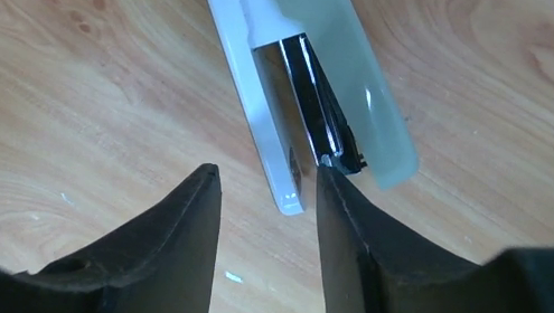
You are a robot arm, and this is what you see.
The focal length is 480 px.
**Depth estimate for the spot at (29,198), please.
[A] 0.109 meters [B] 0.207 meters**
B

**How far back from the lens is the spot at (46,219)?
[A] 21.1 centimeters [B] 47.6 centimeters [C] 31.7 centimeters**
A

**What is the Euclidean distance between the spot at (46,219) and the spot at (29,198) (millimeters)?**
12 millimeters

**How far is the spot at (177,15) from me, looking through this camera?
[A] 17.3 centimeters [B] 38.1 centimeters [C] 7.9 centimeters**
A

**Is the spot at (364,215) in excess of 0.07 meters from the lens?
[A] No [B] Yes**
B

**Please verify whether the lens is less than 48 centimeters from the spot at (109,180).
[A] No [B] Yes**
B

